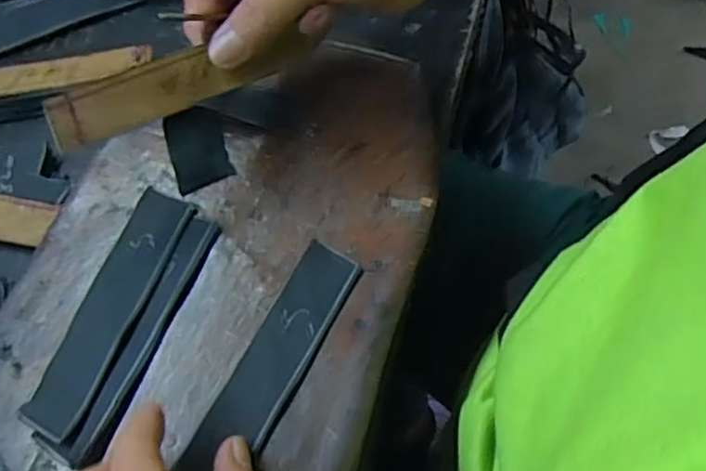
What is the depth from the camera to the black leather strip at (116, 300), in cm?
29.9
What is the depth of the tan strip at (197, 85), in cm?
29.5
